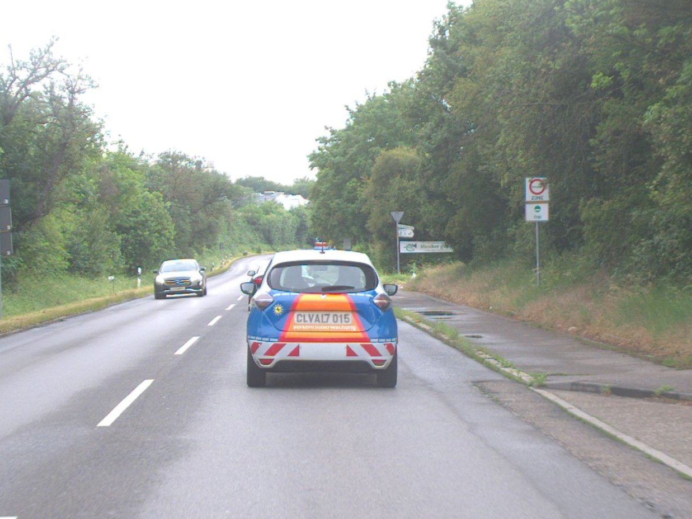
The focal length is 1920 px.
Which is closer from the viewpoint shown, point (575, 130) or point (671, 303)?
point (671, 303)

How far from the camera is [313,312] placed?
20.4 meters

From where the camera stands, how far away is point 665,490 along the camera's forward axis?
12593 mm

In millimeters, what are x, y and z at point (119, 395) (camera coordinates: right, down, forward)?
(-2424, 1441, 20472)

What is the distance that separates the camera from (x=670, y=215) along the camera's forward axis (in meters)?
30.9

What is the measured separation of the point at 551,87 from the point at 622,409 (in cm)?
1999

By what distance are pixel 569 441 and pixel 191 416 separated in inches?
149

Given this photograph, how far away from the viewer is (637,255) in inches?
1524

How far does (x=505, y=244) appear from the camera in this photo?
58144 millimetres

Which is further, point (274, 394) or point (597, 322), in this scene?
point (597, 322)

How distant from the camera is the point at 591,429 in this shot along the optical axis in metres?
17.1

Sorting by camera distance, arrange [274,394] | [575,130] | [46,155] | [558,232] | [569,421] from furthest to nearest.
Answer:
[46,155]
[558,232]
[575,130]
[274,394]
[569,421]

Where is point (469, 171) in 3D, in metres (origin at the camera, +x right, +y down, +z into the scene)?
(3.76, -2.67, 58.74)

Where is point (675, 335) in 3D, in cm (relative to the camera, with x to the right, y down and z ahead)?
(458, 105, 2675)

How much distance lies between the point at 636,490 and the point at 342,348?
26.2ft

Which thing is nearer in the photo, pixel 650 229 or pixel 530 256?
pixel 650 229

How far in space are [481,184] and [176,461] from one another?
44.6 metres

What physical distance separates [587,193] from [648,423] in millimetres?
23561

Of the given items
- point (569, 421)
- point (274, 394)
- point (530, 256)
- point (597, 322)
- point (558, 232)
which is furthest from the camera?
point (530, 256)

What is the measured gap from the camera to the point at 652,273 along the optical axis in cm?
3494

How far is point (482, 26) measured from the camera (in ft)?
202

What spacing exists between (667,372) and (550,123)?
15.0m

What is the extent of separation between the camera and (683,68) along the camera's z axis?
30.0m
